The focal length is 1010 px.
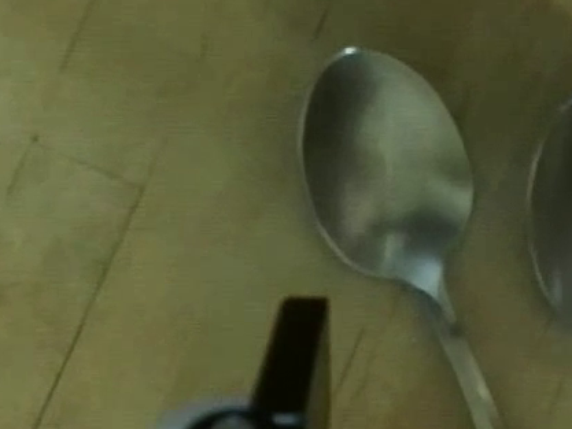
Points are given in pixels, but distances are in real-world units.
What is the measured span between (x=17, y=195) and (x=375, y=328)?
8.0cm

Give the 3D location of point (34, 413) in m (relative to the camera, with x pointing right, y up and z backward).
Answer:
(-0.053, -0.042, -0.221)

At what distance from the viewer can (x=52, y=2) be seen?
0.665 feet

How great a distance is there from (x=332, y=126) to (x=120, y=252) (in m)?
0.053

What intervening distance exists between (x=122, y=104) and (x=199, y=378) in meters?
0.061

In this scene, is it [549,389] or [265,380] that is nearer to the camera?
[265,380]

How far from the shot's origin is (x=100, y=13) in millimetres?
204

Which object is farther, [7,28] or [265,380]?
[7,28]

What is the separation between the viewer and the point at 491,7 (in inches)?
8.28

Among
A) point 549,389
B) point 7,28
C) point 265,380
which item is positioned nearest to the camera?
point 265,380

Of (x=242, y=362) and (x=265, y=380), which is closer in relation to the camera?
(x=265, y=380)

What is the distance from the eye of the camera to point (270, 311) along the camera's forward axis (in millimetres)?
221

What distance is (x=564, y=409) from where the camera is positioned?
0.762 feet

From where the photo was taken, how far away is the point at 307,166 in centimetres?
20.3

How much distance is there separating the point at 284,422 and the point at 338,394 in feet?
0.345

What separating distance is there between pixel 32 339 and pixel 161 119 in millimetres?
53

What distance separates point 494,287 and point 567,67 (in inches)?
2.03

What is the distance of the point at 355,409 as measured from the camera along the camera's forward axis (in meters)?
0.227

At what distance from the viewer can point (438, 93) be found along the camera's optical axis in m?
0.214

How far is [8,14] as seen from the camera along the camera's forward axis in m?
0.203

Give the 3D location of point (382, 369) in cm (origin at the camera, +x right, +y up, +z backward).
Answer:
(2.2, -3.5, -22.6)

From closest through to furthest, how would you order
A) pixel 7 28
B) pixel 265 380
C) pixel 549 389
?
pixel 265 380
pixel 7 28
pixel 549 389

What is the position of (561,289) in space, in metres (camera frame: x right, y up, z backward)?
(0.060, -0.016, -0.214)
